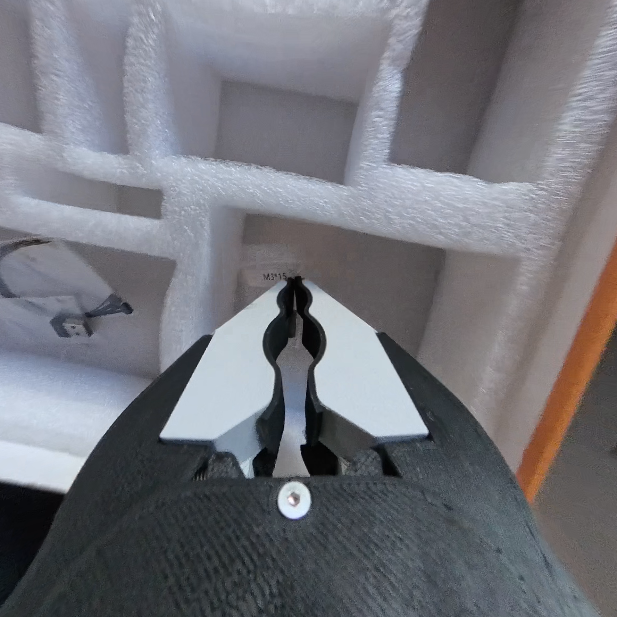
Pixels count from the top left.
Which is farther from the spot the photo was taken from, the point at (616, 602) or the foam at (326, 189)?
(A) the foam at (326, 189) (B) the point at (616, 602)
(B)
